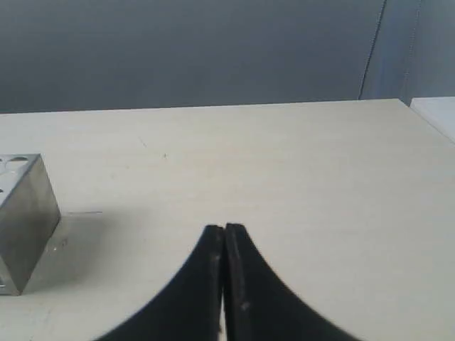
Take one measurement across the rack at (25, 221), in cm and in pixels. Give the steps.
Real size ≈ 12.2 cm
Opposite edges: (30, 154), (30, 278)
Size in pixels = 278 - 154 = 124 px
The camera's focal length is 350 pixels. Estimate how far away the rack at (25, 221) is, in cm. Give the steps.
Depth = focal length * real size / size in pixels = 350 * 12.2 / 124 = 34.4 cm
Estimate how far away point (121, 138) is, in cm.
56.8
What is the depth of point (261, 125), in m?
0.60
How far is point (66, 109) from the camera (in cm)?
96.7
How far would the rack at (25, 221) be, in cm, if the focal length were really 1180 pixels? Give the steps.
Depth = focal length * real size / size in pixels = 1180 * 12.2 / 124 = 116.1 cm
